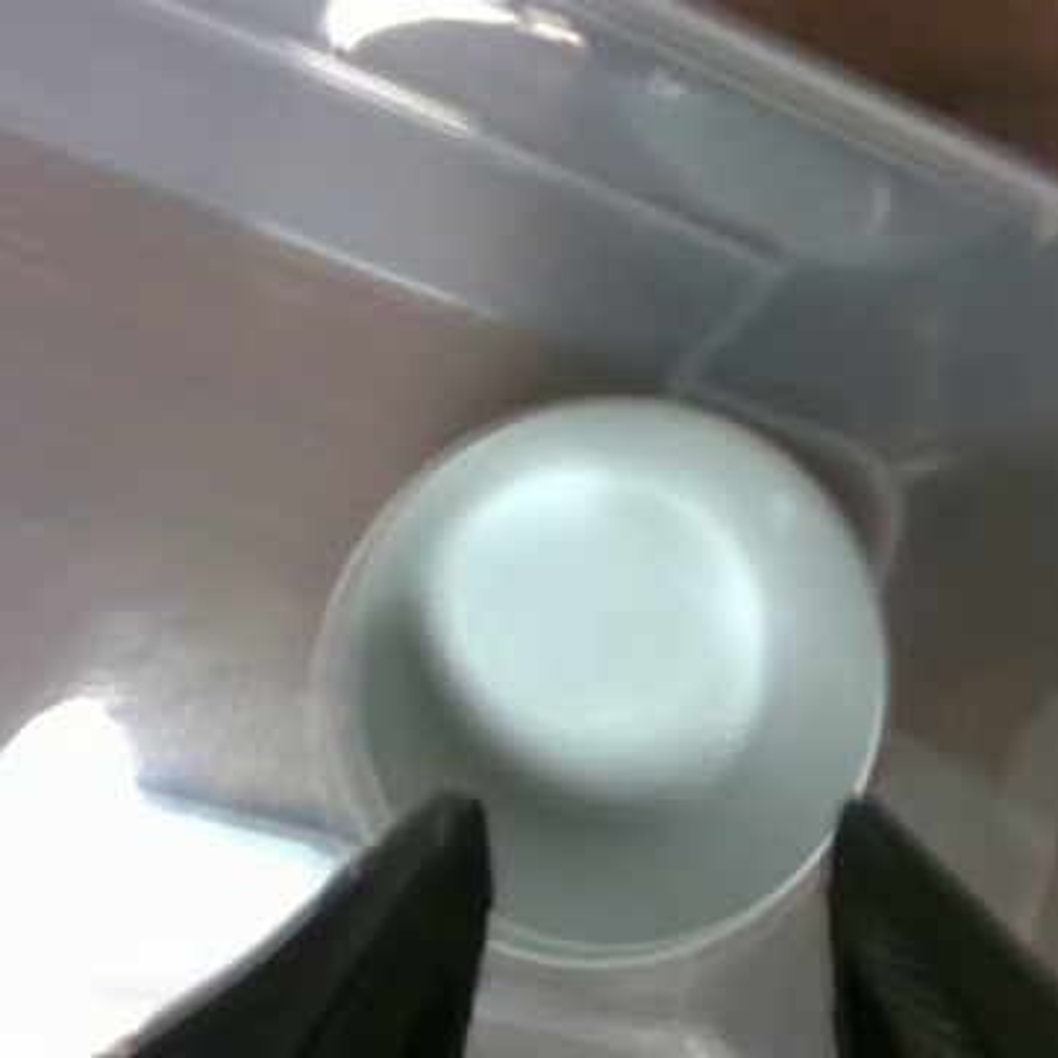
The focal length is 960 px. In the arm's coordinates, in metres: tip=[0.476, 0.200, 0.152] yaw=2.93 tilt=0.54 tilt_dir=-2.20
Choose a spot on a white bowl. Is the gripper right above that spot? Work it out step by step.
White bowl: at (601, 650)
Spot straight below the gripper: (508, 701)
Gap right in the image ~ 0.022 m
Gap up in the image ~ 0.012 m
Image right, in the arm's axes = (cos(yaw), sin(yaw)) = (cos(2.93), sin(2.93)) = (-0.978, 0.210)
Image up, in the arm's axes = (-sin(yaw), cos(yaw)) = (-0.210, -0.978)
Move = gap right * image right + gap up * image up = 0.022 * (-0.978, 0.210) + 0.012 * (-0.210, -0.978) = (-0.024, -0.007) m
Target = tip + move = (0.476, 0.200) + (-0.024, -0.007) = (0.452, 0.193) m
Distance to move = sqrt((-0.024)**2 + (-0.007)**2) = 0.025 m
Lined up (within 0.02 m)? 0.025 >= 0.02, so no
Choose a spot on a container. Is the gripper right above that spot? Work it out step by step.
Container: at (163, 251)
Spot straight below the gripper: (508, 701)
Gap right in the image ~ -0.083 m
Gap up in the image ~ 0.106 m
Image right, in the arm's axes = (cos(yaw), sin(yaw)) = (cos(2.93), sin(2.93)) = (-0.978, 0.210)
Image up, in the arm's axes = (-sin(yaw), cos(yaw)) = (-0.210, -0.978)
Move = gap right * image right + gap up * image up = -0.083 * (-0.978, 0.210) + 0.106 * (-0.210, -0.978) = (0.059, -0.121) m
Target = tip + move = (0.476, 0.200) + (0.059, -0.121) = (0.535, 0.079) m
Distance to move = sqrt(0.059**2 + (-0.121)**2) = 0.135 m
Lined up (within 0.02 m)? 0.135 >= 0.02, so no
